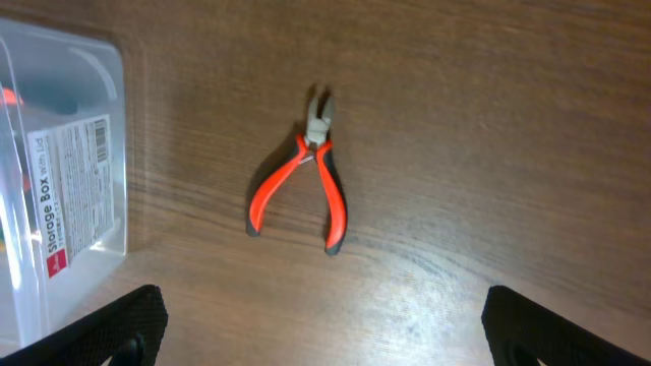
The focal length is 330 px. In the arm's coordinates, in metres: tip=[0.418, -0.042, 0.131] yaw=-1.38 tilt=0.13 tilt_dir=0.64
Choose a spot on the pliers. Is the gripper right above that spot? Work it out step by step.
Pliers: pixel (312, 143)
Where the gripper would land: (335, 173)
Error right in the picture: about -0.015 m
Error up in the picture: about 0.020 m
Picture right, in the arm's axes = (cos(yaw), sin(yaw)) = (cos(-1.38), sin(-1.38)) = (0.190, -0.982)
Picture up, in the arm's axes = (-sin(yaw), cos(yaw)) = (0.982, 0.190)
Move = error right * picture right + error up * picture up = -0.015 * (0.190, -0.982) + 0.020 * (0.982, 0.190) = (0.017, 0.019) m
New position = tip + move = (0.418, -0.042) + (0.017, 0.019) = (0.435, -0.023) m
Length of the move = sqrt(0.017^2 + 0.019^2) = 0.025 m
Lined up (within 0.02 m)? 0.025 >= 0.02, so no
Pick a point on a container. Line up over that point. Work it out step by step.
Container: pixel (62, 96)
Where the gripper would land: (335, 173)
Error right in the picture: about -0.190 m
Error up in the picture: about 0.049 m
Picture right, in the arm's axes = (cos(yaw), sin(yaw)) = (cos(-1.38), sin(-1.38)) = (0.190, -0.982)
Picture up, in the arm's axes = (-sin(yaw), cos(yaw)) = (0.982, 0.190)
Move = error right * picture right + error up * picture up = -0.190 * (0.190, -0.982) + 0.049 * (0.982, 0.190) = (0.012, 0.196) m
New position = tip + move = (0.418, -0.042) + (0.012, 0.196) = (0.430, 0.154) m
Length of the move = sqrt(0.012^2 + 0.196^2) = 0.196 m
Lined up to begin with (within 0.02 m)? 0.196 >= 0.02, so no
